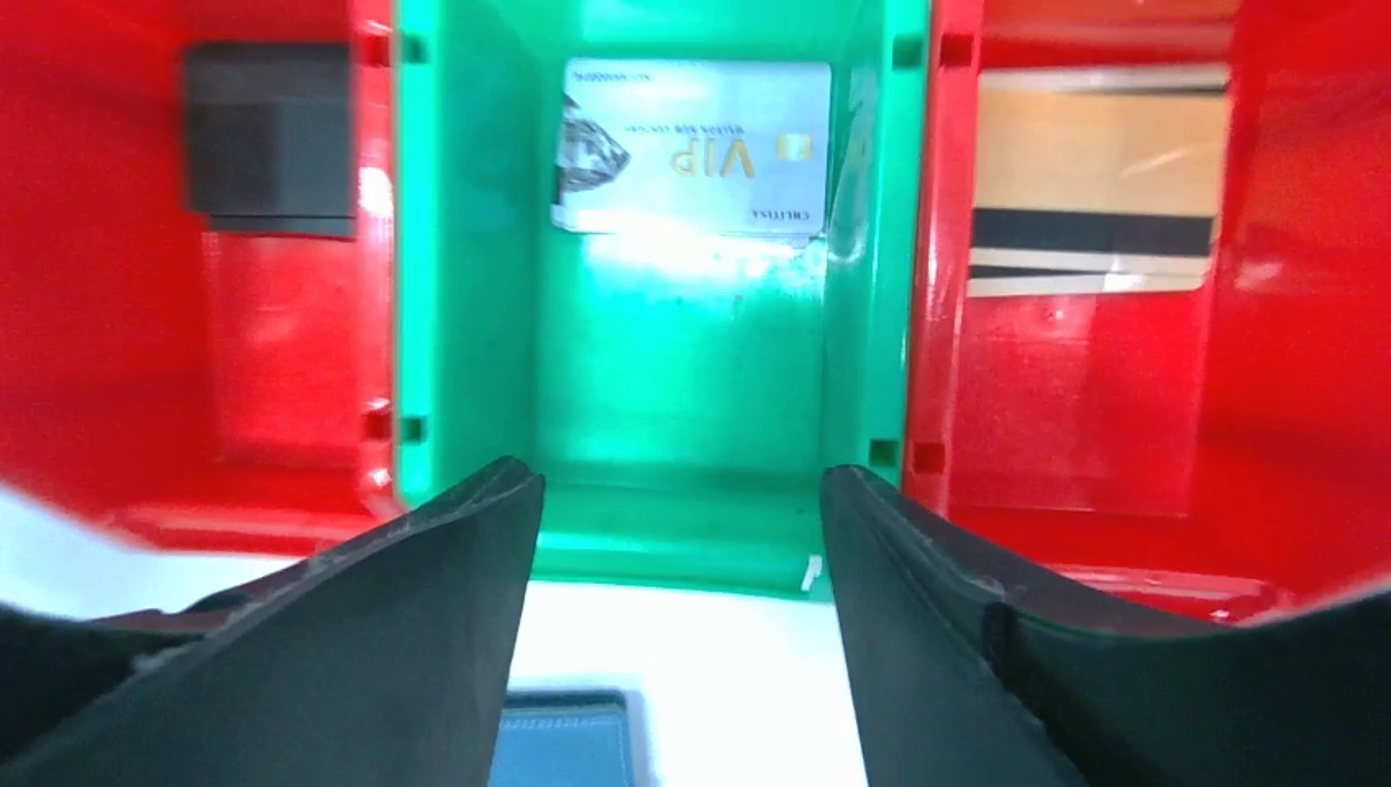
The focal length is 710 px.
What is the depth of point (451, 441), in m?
0.185
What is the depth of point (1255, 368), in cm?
20.8
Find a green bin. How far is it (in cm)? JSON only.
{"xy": [668, 364], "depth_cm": 24.4}
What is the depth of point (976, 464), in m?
0.238
